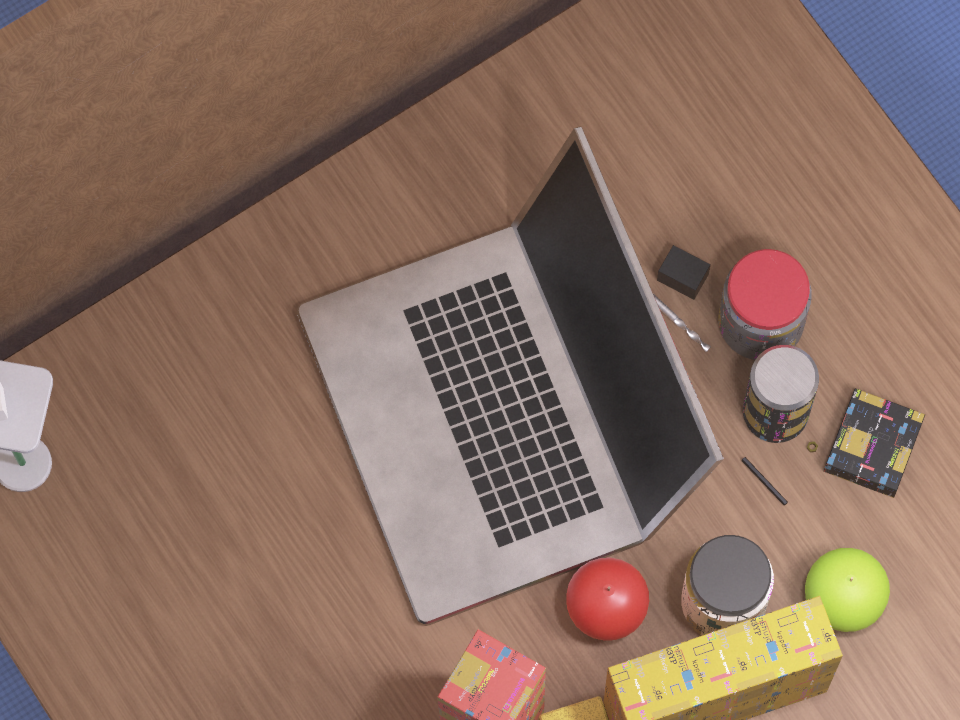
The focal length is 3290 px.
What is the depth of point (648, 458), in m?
3.167
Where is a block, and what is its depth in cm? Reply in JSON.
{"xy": [683, 272], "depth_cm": 329.0}
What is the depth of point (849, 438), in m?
3.239
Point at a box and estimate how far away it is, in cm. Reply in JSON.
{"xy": [874, 443], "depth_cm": 323.7}
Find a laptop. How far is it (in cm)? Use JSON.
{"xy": [514, 398], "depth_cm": 327.0}
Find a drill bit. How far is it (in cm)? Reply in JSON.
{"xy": [680, 323], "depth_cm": 330.0}
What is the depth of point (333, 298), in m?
3.305
